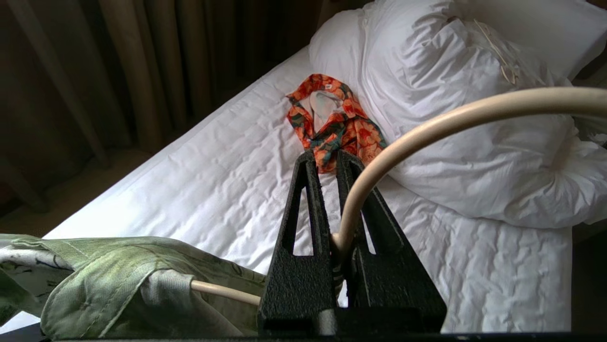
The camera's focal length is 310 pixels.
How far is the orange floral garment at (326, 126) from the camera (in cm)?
98.9
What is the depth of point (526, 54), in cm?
100.5
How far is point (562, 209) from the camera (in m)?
0.864
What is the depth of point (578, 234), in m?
1.465
